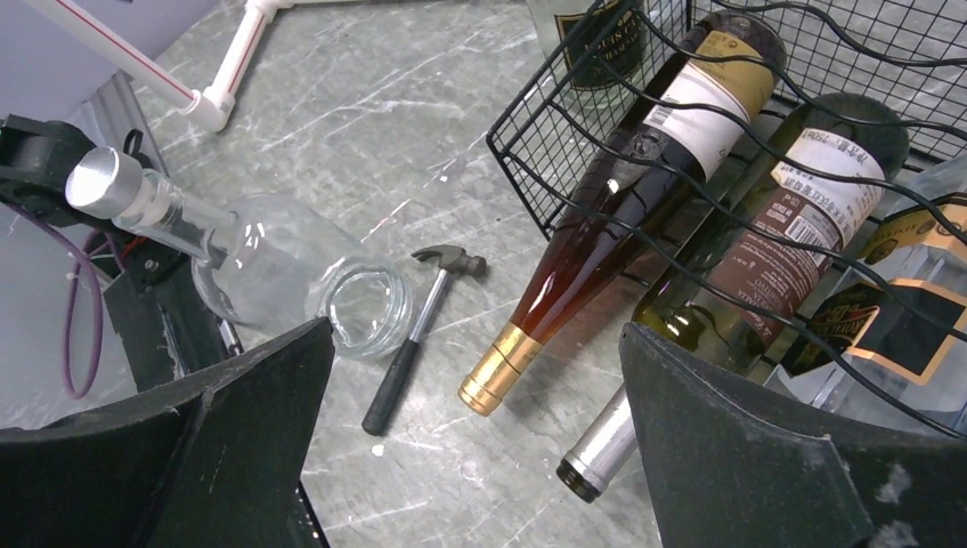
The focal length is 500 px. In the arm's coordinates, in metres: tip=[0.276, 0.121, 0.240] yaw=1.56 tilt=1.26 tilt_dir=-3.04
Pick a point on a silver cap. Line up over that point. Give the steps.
Silver cap: at (102, 188)
Spot straight below the gripper: (591, 410)
Offset right in the image ~ -0.181 m
Offset up in the image ~ 0.079 m
Image right, in the arm's axes = (cos(yaw), sin(yaw)) = (cos(1.56), sin(1.56)) = (0.011, 1.000)
Image up, in the arm's axes = (-sin(yaw), cos(yaw)) = (-1.000, 0.011)
Move = offset right * image right + offset up * image up = -0.181 * (0.011, 1.000) + 0.079 * (-1.000, 0.011) = (-0.081, -0.180) m
New position = tip + move = (0.276, 0.121) + (-0.081, -0.180) = (0.195, -0.059) m
Length of the move = sqrt((-0.081)**2 + (-0.180)**2) = 0.197 m
Lined up already (within 0.02 m)? 0.197 >= 0.02, so no
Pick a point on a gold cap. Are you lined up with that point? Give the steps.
Gold cap: at (509, 356)
Spot straight below the gripper: (591, 410)
Offset right in the image ~ -0.044 m
Offset up in the image ~ 0.032 m
Image right, in the arm's axes = (cos(yaw), sin(yaw)) = (cos(1.56), sin(1.56)) = (0.011, 1.000)
Image up, in the arm's axes = (-sin(yaw), cos(yaw)) = (-1.000, 0.011)
Move = offset right * image right + offset up * image up = -0.044 * (0.011, 1.000) + 0.032 * (-1.000, 0.011) = (-0.032, -0.044) m
New position = tip + move = (0.276, 0.121) + (-0.032, -0.044) = (0.244, 0.077) m
Length of the move = sqrt((-0.032)**2 + (-0.044)**2) = 0.054 m
Lined up (within 0.02 m)? 0.054 >= 0.02, so no
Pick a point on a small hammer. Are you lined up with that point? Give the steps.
Small hammer: at (457, 263)
Spot straight below the gripper: (591, 410)
Offset right in the image ~ -0.100 m
Offset up in the image ~ 0.121 m
Image right, in the arm's axes = (cos(yaw), sin(yaw)) = (cos(1.56), sin(1.56)) = (0.011, 1.000)
Image up, in the arm's axes = (-sin(yaw), cos(yaw)) = (-1.000, 0.011)
Move = offset right * image right + offset up * image up = -0.100 * (0.011, 1.000) + 0.121 * (-1.000, 0.011) = (-0.122, -0.099) m
New position = tip + move = (0.276, 0.121) + (-0.122, -0.099) = (0.154, 0.022) m
Length of the move = sqrt((-0.122)**2 + (-0.099)**2) = 0.157 m
Lined up (within 0.02 m)? 0.157 >= 0.02, so no
